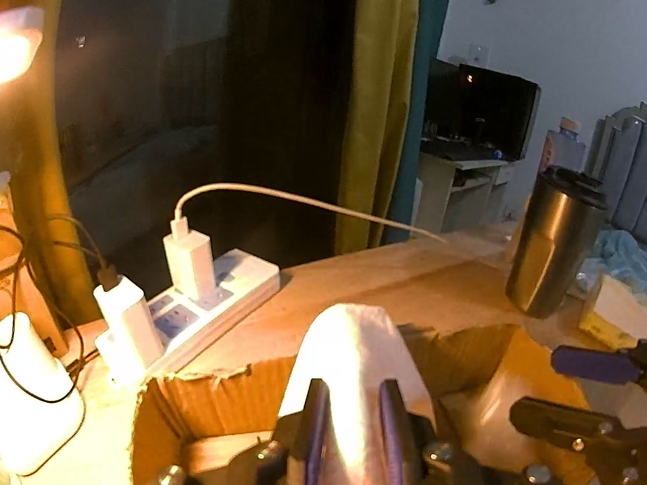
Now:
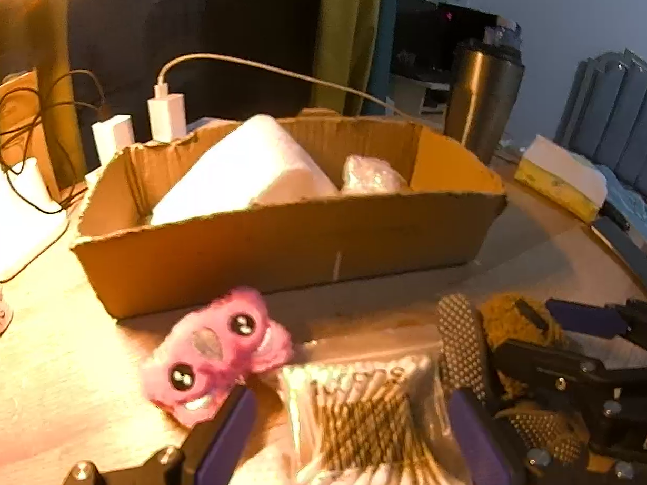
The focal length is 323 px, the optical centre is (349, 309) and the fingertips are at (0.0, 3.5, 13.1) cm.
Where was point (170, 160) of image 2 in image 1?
[215, 394]
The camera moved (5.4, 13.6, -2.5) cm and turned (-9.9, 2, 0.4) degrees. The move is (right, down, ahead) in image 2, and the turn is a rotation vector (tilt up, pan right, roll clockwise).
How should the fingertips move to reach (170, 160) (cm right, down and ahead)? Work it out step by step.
Same point in image 1: (215, 394)
Lens distortion: too large to triangulate
Depth ≈ 20.2 cm
Right of the camera ≈ -13.9 cm
Down from the camera ≈ -11.5 cm
From the fingertips = (right, down, depth) - fingertips = (-13.9, -11.5, 20.2) - (0.0, 3.5, 13.1) = (-13.9, -15.0, 7.1) cm
Between the fingers? no
